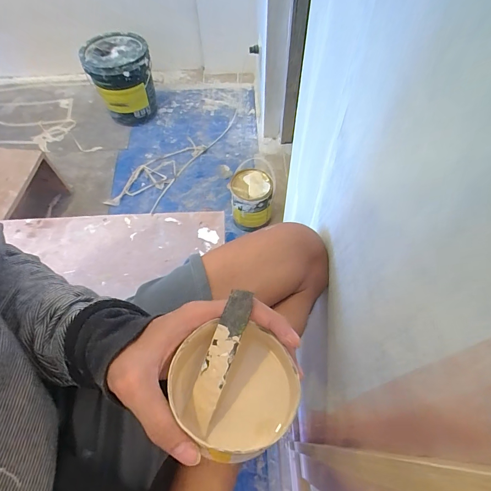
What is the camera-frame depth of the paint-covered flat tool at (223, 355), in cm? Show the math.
Edges: (250, 292), (199, 428)
True size across the line of sight ≈ 10.2 cm
Apparent size = sqrt((250 - 199)^2 + (428 - 292)^2) = 145 px
Focal length ≈ 320 px
Depth = focal length * true size / apparent size = 320 * 10.2 / 145 = 22.5 cm
